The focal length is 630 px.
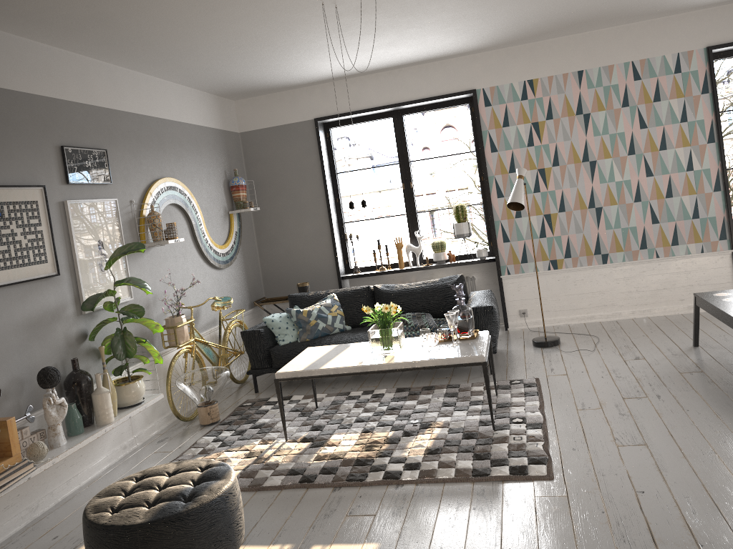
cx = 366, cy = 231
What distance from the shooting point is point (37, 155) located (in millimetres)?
4212

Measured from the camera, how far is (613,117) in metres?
6.51

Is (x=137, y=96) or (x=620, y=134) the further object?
(x=620, y=134)

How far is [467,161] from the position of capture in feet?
122

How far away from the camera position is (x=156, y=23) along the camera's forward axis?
4.32m

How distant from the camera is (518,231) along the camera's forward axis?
680 cm

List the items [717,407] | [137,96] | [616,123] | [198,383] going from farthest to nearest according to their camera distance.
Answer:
[616,123] → [137,96] → [198,383] → [717,407]

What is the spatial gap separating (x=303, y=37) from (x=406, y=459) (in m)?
3.36

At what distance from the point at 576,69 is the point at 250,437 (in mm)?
4794

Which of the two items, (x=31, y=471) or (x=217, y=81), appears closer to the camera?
(x=31, y=471)

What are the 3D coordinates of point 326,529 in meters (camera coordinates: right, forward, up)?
(-0.20, 3.13, -1.48)

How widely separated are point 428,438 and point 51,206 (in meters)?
2.94

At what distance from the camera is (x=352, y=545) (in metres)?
2.95

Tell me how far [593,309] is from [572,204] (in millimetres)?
1126

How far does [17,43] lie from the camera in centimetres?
417

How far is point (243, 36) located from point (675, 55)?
4.29 meters

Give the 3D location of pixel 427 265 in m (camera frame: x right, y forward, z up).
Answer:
(0.68, 7.07, -0.38)

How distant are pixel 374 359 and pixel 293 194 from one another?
134 inches

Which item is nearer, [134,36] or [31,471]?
[31,471]

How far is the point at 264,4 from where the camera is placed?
4.27m

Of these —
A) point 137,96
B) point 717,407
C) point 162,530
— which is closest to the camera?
point 162,530

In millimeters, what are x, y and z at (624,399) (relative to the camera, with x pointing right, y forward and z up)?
(1758, 4314, -1146)

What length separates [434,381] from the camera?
5.37m
